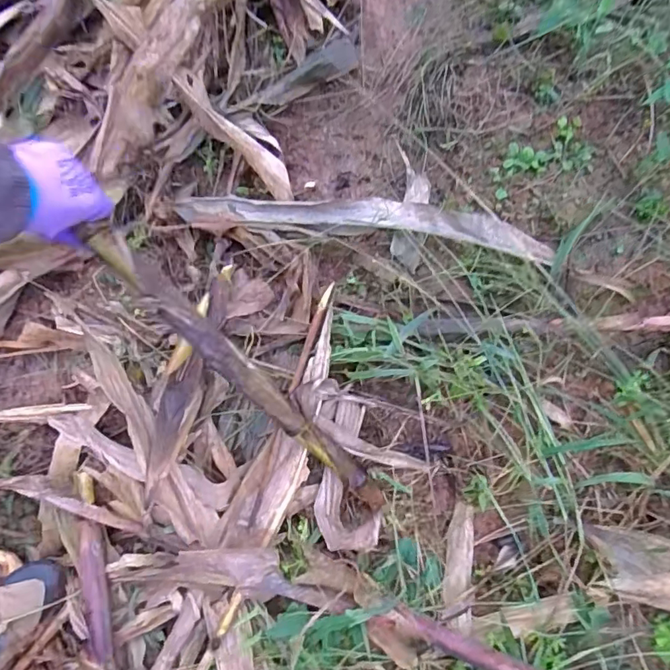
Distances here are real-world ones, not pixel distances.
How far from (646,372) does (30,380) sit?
3.117 ft

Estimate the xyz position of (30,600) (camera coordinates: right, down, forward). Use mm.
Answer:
(-448, 391, 729)

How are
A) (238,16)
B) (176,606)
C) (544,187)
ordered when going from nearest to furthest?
(176,606) → (544,187) → (238,16)

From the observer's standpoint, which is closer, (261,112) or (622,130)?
(622,130)

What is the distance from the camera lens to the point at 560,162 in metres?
0.783

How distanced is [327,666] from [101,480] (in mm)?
428

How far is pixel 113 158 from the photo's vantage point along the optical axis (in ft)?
2.719

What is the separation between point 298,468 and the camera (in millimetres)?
684

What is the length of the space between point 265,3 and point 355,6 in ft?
0.547

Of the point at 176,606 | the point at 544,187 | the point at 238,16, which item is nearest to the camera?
the point at 176,606

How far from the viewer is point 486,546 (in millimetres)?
693

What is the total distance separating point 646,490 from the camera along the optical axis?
0.613 metres

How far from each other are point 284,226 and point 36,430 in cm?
51.8

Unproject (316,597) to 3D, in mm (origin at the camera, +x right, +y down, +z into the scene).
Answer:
(-23, 337, 636)

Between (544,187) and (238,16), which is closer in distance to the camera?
(544,187)

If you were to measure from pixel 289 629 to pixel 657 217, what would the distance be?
0.750 m

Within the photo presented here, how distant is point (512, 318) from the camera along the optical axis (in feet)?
2.223

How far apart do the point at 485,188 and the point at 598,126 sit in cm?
21.7

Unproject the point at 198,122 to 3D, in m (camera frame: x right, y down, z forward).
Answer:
(-0.232, -0.362, 0.845)

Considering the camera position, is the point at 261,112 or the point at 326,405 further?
the point at 261,112

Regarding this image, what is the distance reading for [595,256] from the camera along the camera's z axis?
0.742 meters

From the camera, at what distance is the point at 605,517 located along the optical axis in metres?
0.621

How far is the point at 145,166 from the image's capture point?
35.80 inches
